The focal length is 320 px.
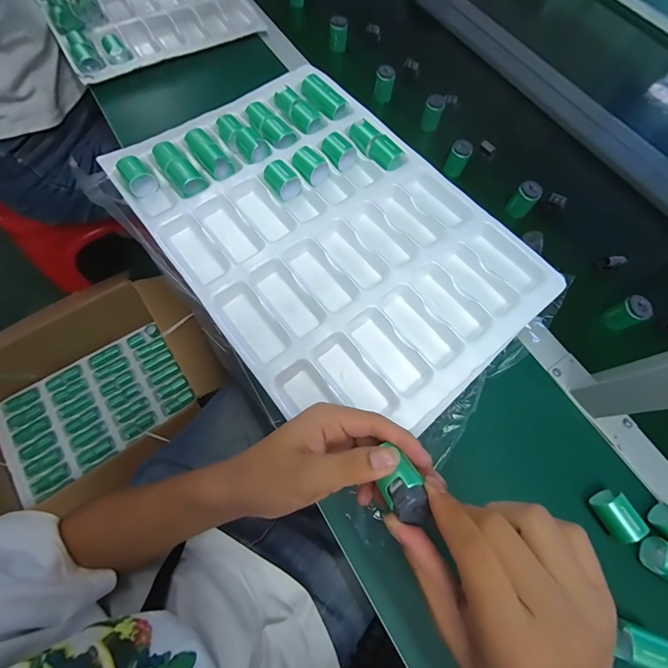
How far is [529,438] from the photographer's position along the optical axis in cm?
46.9

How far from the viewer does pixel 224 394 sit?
515 mm

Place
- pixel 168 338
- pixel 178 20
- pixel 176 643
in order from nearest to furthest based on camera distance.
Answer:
pixel 176 643 < pixel 178 20 < pixel 168 338

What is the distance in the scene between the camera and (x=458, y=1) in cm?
117.5

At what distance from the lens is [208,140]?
0.38 m

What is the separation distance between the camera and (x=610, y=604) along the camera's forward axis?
16.6 cm

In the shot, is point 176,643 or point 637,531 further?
point 637,531

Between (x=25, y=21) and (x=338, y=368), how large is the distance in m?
0.70

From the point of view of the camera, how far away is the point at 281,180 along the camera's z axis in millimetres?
370

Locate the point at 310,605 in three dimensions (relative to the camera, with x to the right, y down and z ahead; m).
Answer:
(-0.027, 0.311, 0.371)

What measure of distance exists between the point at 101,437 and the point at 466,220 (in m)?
0.94

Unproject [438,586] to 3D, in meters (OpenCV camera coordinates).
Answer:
(0.060, 0.145, 0.186)

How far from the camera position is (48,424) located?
2.690 ft

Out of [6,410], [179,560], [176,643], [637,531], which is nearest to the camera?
[176,643]

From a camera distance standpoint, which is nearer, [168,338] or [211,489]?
[211,489]

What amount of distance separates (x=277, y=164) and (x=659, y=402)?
0.45 metres

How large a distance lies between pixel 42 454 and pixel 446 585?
988 millimetres

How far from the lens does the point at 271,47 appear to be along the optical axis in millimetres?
576

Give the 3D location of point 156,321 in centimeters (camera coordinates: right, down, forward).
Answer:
(-46.3, -3.4, 84.5)

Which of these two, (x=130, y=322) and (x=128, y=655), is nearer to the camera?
(x=128, y=655)

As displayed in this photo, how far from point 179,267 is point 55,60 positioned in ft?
1.73

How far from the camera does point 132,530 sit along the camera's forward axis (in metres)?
0.28

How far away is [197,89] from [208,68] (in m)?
0.04
